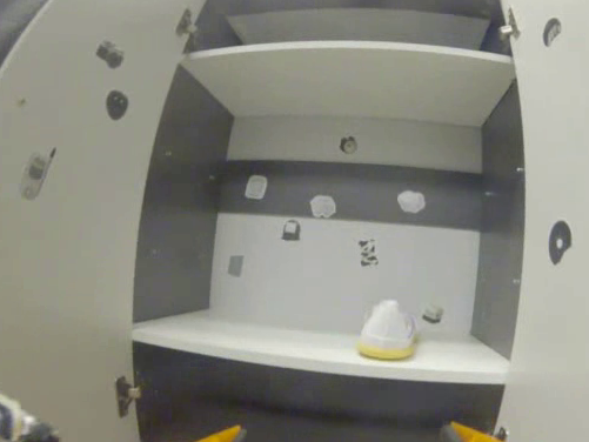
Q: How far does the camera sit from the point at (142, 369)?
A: 44.3 centimetres
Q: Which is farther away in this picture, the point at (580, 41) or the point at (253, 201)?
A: the point at (253, 201)
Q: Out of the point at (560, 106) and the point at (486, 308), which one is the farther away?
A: the point at (486, 308)
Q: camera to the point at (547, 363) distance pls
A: 24.6 centimetres
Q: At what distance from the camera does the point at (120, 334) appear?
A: 40.4 centimetres
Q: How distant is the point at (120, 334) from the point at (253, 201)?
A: 39.8 centimetres
